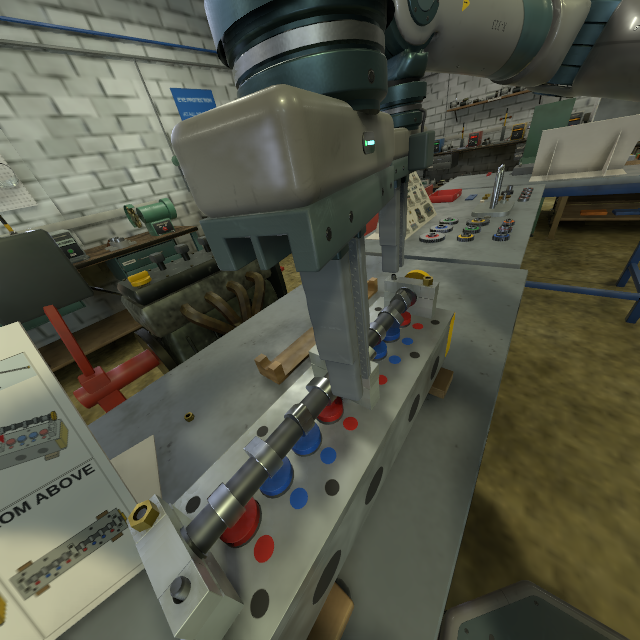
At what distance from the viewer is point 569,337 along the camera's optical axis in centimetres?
157.9

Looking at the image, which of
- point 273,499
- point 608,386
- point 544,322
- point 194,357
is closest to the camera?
point 273,499

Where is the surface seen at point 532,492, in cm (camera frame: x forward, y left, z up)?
(96.2, -84.7, -68.7)

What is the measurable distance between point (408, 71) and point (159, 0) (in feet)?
12.74

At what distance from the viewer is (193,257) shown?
0.92 m

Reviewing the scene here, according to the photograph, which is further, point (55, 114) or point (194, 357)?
point (55, 114)

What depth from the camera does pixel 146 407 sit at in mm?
483

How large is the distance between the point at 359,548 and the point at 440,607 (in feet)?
0.26

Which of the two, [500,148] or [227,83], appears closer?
[227,83]

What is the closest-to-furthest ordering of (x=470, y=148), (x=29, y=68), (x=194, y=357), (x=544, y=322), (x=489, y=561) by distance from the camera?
(x=194, y=357) → (x=489, y=561) → (x=544, y=322) → (x=29, y=68) → (x=470, y=148)

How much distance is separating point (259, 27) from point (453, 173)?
7.53 meters

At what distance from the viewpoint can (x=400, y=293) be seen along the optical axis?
0.35 meters

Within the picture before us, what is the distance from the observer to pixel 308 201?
71 mm

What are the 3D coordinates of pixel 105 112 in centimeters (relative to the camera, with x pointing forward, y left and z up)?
(222.9, 198.1, 191.7)

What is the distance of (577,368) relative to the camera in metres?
1.38

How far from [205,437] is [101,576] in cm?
17.1

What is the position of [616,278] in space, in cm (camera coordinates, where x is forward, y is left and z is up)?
(201.2, -247.2, 34.6)

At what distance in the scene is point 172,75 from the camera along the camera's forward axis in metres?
2.53

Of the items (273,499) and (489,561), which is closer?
(273,499)

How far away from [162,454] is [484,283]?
0.81m

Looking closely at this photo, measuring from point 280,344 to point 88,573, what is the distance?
41.4cm

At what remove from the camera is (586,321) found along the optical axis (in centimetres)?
167.0

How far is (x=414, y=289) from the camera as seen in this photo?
1.226 ft
